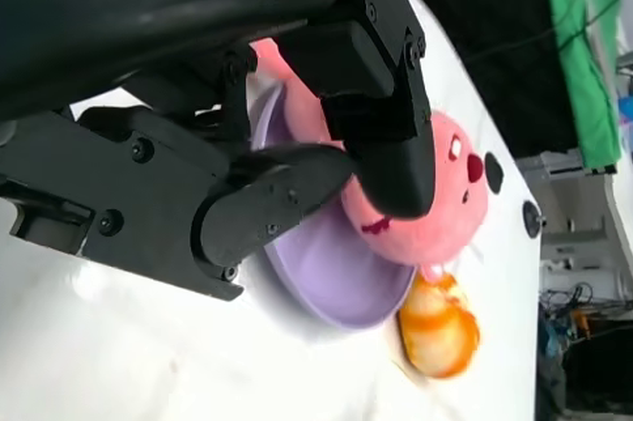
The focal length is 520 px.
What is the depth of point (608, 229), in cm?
119.1
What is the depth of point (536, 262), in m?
0.776
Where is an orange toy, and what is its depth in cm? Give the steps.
Position in the image: (438, 330)
Opposite edges: (427, 280), (451, 376)
Span in the image = sqrt((451 - 427)^2 + (376 - 280)^2) = 99 px
Physical span ≈ 8.0 cm
Depth = focal length * physical span / span in the image = 520 * 8.0 / 99 = 42.0 cm
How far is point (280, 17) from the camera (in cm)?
8.3
